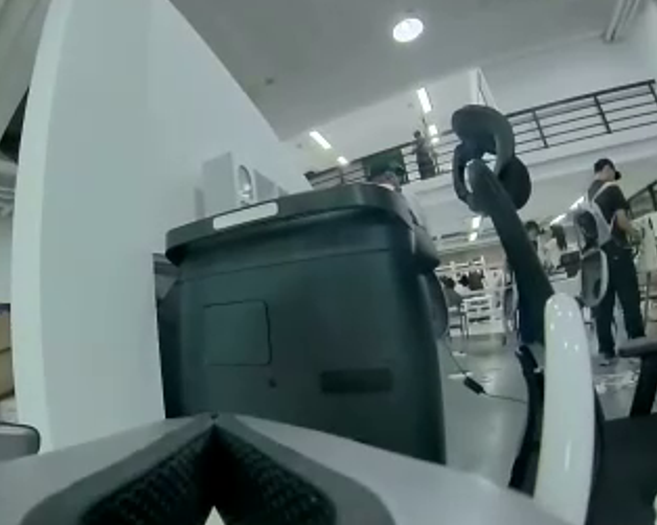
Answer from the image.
In this image, the depth of the surface at (42, 237) is roughly 366 millimetres.
The surface at (51, 304) has a depth from the camera of 364 millimetres.
Seen from the camera, the surface at (442, 84) lies further off than the surface at (212, 277) by about 5200 millimetres.
Looking through the camera, the surface at (350, 325) is about 549 millimetres away.
Of the surface at (296, 390) and the surface at (193, 7), the more distant from the viewpoint is the surface at (193, 7).
